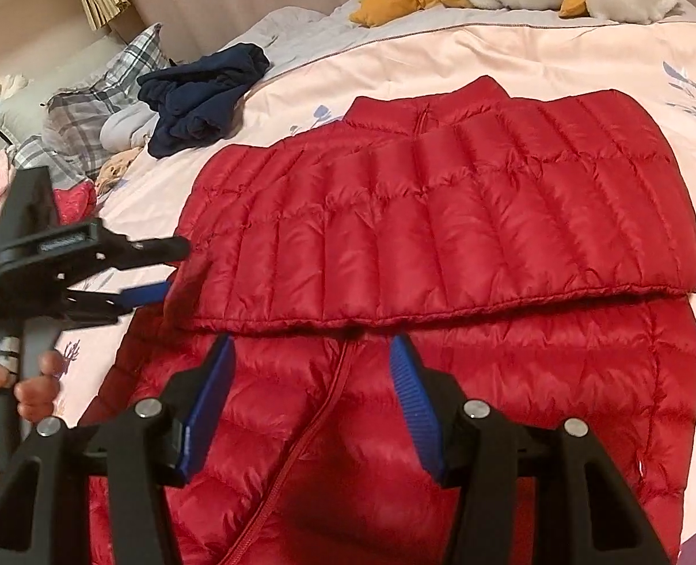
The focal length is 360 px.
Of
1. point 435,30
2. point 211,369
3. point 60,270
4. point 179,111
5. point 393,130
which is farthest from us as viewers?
point 179,111

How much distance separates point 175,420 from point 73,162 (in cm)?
111.9

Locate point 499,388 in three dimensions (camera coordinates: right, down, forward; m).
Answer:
(0.071, 0.050, 0.147)

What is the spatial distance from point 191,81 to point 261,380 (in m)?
0.684

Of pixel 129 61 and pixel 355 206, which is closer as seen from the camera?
pixel 355 206

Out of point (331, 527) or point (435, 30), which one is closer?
point (331, 527)

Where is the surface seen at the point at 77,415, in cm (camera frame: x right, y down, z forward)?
(-25.4, 13.8, 24.9)

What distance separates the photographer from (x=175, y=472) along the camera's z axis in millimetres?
63

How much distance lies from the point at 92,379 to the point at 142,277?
0.146m

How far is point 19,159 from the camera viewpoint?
630 mm

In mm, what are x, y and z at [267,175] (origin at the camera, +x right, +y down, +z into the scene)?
(-78, -105, 329)

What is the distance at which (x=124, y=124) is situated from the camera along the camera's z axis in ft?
2.486

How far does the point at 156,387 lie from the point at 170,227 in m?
0.293

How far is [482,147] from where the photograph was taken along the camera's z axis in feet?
0.679

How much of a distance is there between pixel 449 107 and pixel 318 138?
15.1cm

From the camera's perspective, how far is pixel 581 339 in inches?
5.63

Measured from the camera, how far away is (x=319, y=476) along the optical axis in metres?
0.146

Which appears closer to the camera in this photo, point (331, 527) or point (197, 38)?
point (331, 527)

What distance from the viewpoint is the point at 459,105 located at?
320mm

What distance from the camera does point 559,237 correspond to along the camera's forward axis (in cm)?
14.9

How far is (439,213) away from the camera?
0.191 m

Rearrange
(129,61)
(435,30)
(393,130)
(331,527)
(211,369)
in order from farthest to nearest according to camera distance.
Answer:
(129,61), (435,30), (393,130), (331,527), (211,369)

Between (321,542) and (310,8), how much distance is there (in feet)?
4.745
